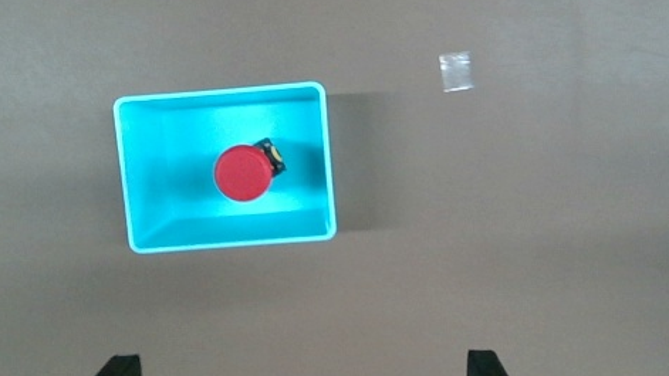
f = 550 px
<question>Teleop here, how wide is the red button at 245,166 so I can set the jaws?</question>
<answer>Close to 0.038 metres.</answer>
